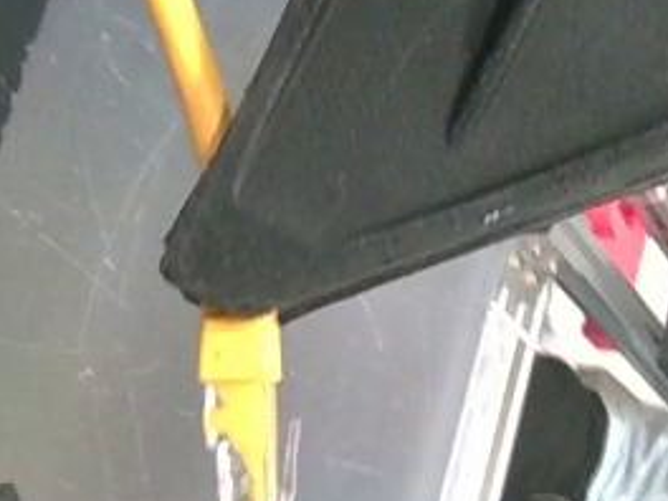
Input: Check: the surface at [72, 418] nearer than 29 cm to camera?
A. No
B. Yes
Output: A
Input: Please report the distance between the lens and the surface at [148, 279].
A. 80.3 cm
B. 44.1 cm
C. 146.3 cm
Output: B
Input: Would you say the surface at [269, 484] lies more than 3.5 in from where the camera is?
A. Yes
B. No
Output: A
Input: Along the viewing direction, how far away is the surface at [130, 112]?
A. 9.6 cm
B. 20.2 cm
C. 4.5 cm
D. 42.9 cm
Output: D
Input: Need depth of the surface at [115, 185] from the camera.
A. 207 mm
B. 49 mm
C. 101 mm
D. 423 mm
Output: D
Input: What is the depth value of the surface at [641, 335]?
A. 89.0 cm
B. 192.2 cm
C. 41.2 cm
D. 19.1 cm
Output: A
